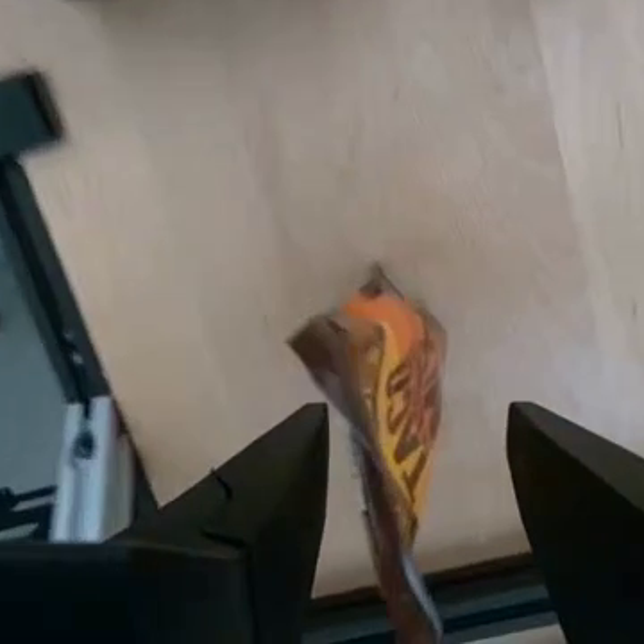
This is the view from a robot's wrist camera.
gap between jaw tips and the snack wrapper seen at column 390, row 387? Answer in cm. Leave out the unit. 3.5
